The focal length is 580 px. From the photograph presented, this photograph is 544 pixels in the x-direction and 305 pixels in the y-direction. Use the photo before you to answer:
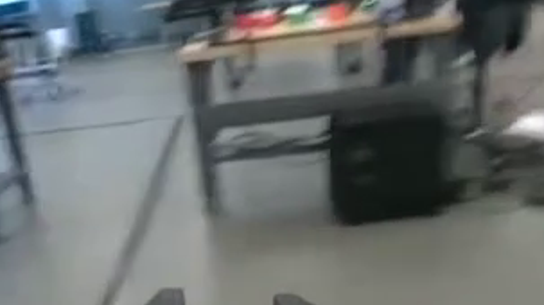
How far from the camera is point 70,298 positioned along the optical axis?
7.336 ft

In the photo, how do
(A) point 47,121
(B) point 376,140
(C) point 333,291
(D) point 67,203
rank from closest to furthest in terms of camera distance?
(C) point 333,291
(B) point 376,140
(D) point 67,203
(A) point 47,121

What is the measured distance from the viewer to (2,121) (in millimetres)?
3246

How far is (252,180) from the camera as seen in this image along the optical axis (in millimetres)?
3246

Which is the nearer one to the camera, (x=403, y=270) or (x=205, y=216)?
(x=403, y=270)

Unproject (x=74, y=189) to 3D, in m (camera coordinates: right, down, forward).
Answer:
(-1.195, 0.218, 3.390)

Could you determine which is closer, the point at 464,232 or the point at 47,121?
the point at 464,232

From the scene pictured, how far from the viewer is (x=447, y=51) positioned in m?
2.863

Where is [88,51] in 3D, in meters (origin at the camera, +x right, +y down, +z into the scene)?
(-1.757, -0.975, 5.493)

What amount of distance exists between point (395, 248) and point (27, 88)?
178.89 inches

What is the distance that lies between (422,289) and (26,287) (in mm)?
1598

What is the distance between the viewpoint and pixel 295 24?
267.8cm

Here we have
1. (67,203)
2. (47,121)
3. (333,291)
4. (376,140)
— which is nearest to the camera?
(333,291)

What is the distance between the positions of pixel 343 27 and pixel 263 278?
107.4 cm

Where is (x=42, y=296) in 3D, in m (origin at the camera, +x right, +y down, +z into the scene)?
(-0.954, 0.598, 2.266)

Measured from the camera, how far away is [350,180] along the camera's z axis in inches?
106.28

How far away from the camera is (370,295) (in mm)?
2107

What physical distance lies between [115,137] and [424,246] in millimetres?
2594

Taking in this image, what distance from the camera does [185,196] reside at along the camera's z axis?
3.111m

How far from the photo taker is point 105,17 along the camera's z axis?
17.644ft

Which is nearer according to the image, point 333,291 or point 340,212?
point 333,291

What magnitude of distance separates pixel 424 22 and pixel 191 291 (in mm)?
1427

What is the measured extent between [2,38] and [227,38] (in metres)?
1.516
